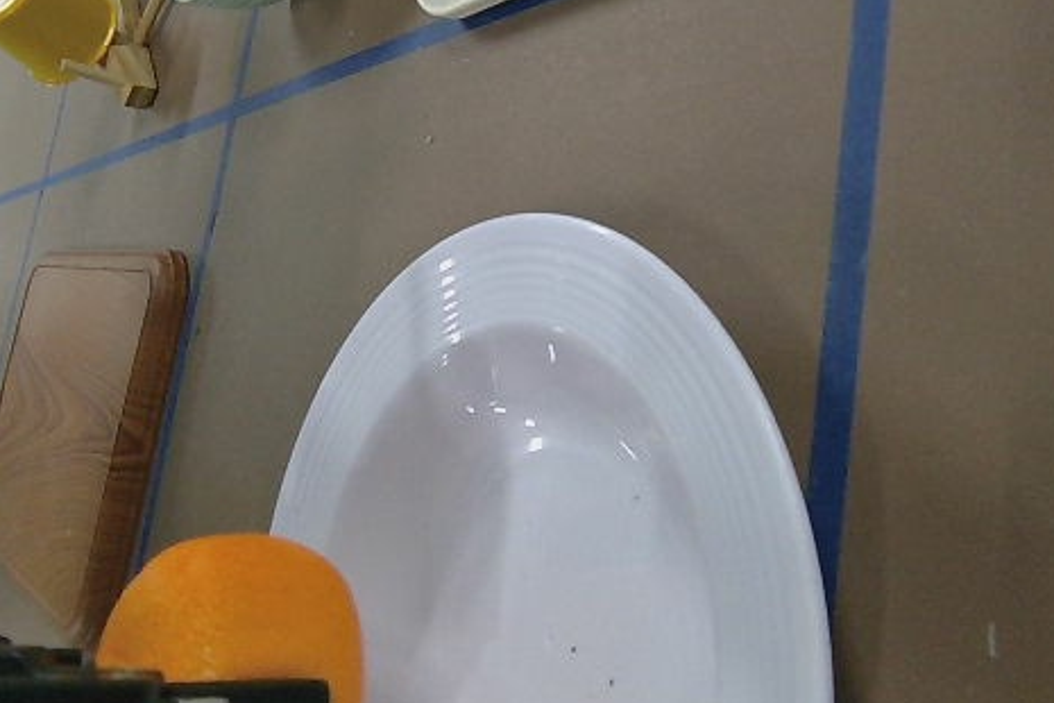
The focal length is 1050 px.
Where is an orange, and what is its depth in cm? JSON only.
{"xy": [245, 606], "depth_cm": 25.0}
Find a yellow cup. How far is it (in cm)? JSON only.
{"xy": [23, 1], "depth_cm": 65.5}
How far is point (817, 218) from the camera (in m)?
0.252
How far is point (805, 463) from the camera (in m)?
0.239
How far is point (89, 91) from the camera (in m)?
0.840
